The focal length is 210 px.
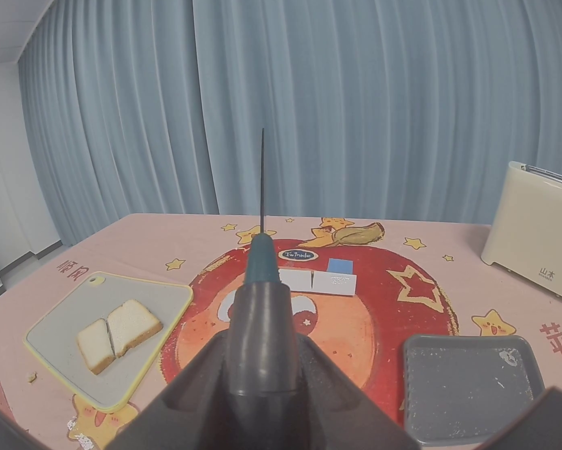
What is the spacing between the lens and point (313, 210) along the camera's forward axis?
100.6 centimetres

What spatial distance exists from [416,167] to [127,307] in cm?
104.2

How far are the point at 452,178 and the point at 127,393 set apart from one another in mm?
1185

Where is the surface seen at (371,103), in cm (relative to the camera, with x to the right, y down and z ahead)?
(36.3, -47.6, 72.8)

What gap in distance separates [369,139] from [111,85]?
1601 millimetres

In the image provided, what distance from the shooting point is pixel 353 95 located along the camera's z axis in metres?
0.732

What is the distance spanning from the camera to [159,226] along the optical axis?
1.662 ft

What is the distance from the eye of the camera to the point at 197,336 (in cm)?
21.0

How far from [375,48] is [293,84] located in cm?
36.2

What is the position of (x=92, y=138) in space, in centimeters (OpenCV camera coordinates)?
(-144.7, -68.1, 118.6)

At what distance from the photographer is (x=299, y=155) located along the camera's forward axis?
35.30 inches

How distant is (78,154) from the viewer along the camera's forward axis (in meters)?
1.284

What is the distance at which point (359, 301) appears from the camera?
0.806 feet

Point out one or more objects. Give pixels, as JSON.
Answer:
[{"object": "toaster", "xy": [556, 230]}, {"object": "dark grey square plate", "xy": [470, 387]}]

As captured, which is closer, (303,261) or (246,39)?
(303,261)

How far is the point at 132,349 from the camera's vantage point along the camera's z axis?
18.3 centimetres

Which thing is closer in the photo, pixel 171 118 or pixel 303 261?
pixel 303 261

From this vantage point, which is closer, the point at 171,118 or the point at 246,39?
the point at 246,39
